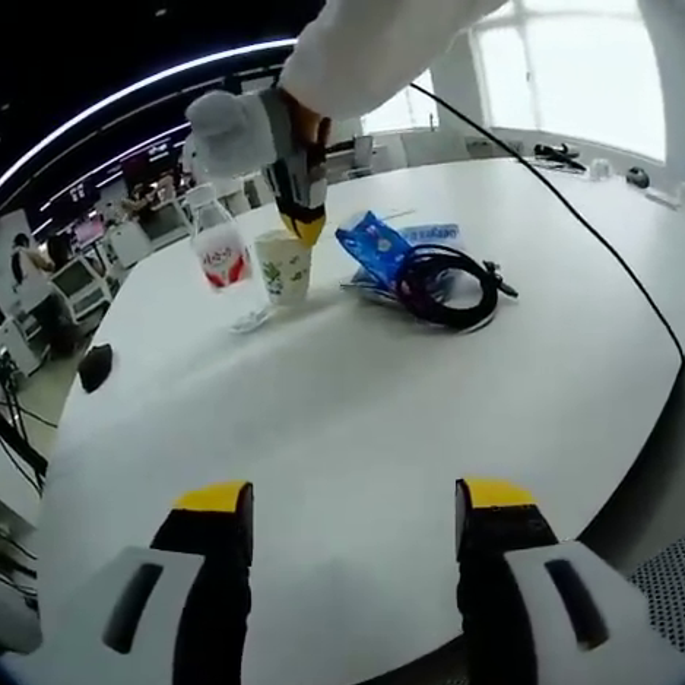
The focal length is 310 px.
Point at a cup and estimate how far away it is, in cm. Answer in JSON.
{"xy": [284, 259], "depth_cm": 32.8}
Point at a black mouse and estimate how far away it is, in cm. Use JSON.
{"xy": [97, 364], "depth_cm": 34.0}
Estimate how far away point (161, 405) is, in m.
0.278
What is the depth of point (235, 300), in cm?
42.8
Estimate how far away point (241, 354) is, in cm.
32.0
